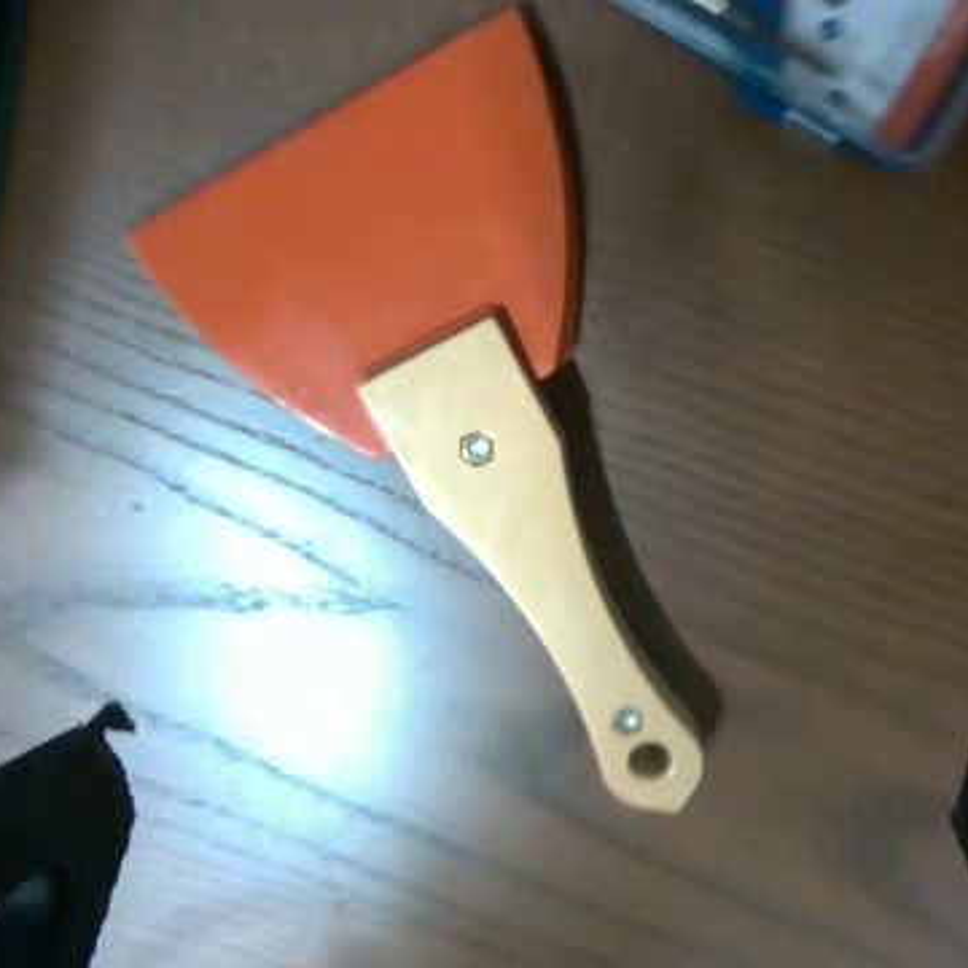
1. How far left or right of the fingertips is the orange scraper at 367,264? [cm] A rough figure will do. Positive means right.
-4
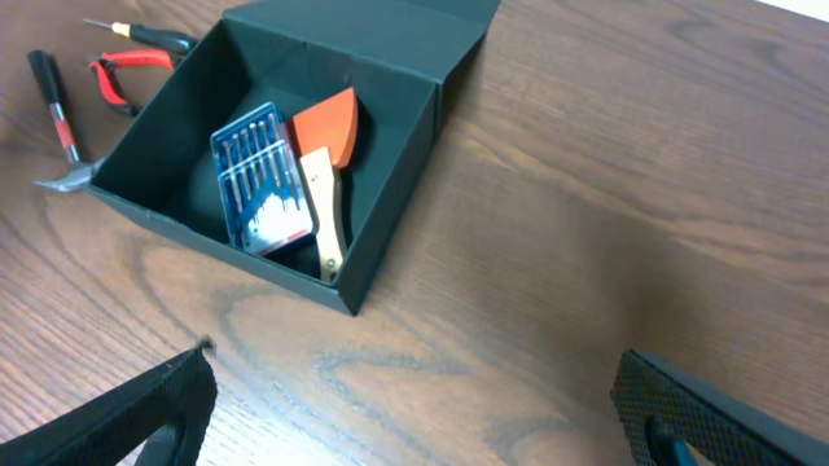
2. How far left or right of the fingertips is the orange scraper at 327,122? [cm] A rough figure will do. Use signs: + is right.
-7
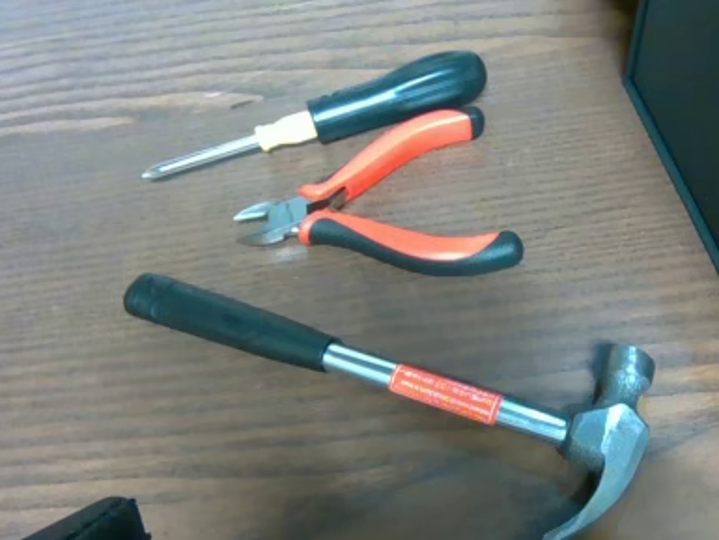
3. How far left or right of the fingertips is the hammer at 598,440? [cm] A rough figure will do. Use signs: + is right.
+4
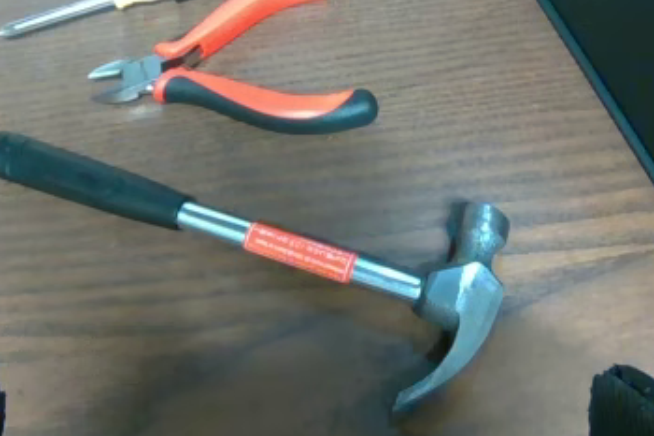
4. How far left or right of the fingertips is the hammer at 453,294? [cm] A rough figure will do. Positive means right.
+4
